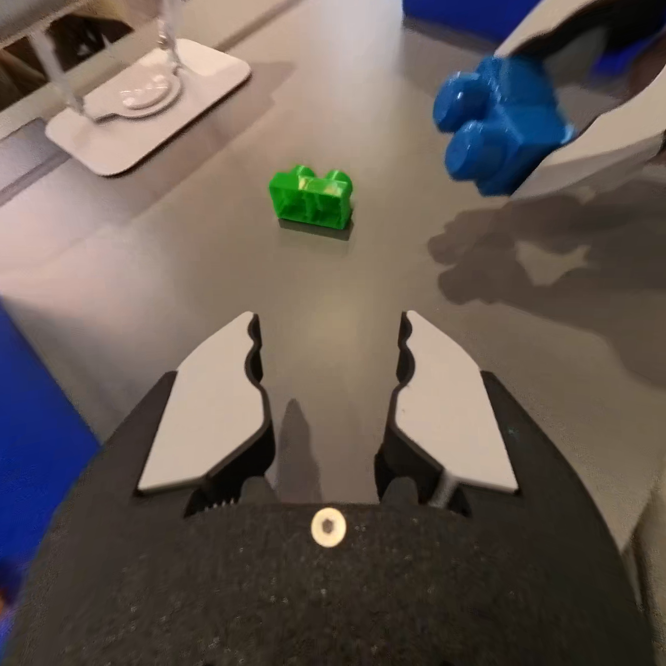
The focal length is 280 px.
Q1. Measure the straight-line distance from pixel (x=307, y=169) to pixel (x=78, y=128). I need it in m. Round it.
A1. 0.32 m

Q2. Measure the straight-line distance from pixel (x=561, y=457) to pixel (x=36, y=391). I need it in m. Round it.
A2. 0.28 m

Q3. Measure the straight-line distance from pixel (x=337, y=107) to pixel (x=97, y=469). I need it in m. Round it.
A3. 0.37 m

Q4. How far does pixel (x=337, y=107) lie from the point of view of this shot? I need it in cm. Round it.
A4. 31 cm

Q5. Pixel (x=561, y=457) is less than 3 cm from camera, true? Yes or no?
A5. no

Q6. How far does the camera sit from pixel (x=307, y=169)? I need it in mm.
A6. 239 mm

